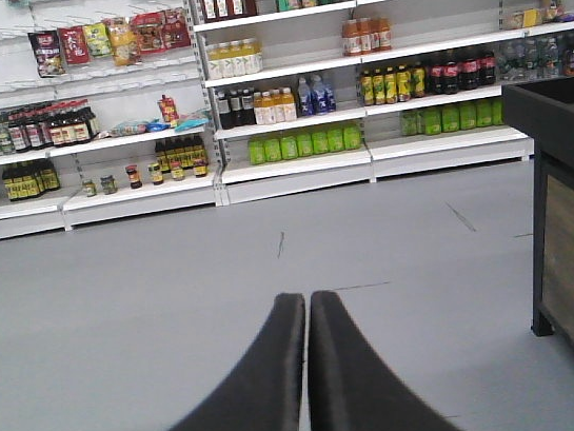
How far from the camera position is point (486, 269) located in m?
1.956

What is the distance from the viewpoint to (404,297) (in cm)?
186.7

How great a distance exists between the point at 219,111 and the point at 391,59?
3.522 feet

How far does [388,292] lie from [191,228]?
1.306 metres

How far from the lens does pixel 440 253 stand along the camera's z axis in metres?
2.128

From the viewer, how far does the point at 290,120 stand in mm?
3016

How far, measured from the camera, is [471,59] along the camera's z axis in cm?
297.0

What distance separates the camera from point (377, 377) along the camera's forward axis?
0.082 metres

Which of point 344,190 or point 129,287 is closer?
point 129,287

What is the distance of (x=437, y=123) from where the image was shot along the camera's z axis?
10.365 ft

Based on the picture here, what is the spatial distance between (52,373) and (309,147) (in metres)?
1.914

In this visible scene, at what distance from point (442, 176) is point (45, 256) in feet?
7.250

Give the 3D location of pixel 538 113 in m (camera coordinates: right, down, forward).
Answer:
(0.580, -0.236, 1.187)

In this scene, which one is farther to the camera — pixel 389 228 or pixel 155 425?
pixel 389 228

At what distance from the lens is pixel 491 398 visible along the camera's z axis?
1.361 meters

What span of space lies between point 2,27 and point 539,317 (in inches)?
126.52

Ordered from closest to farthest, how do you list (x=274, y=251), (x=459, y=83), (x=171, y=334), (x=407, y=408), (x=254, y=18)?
(x=407, y=408), (x=171, y=334), (x=274, y=251), (x=254, y=18), (x=459, y=83)

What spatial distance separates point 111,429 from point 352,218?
149.8 cm

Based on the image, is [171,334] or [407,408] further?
[171,334]

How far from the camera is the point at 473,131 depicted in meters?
3.135

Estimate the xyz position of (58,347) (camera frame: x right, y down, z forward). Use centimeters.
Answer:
(-82.5, 47.6, 194.2)

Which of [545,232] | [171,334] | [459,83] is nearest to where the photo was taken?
[545,232]

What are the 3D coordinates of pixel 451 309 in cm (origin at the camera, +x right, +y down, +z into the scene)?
(55.2, 31.6, 175.2)
